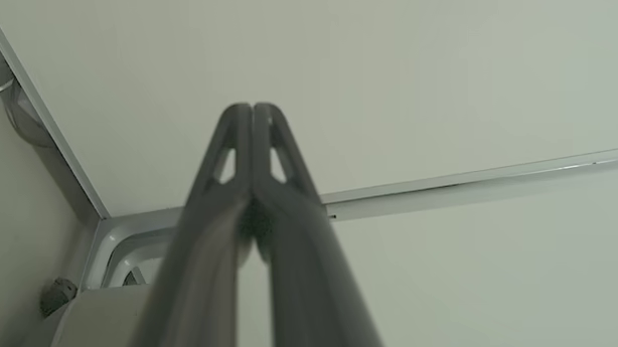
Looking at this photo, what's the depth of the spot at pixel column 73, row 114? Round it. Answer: ~76 cm.
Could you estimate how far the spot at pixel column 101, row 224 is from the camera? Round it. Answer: ~97 cm.
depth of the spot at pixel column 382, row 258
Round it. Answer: ~102 cm.
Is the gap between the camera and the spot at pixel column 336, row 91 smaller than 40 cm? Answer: No.
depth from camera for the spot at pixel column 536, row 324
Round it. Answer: ~116 cm.
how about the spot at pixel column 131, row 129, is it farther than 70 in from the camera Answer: No.
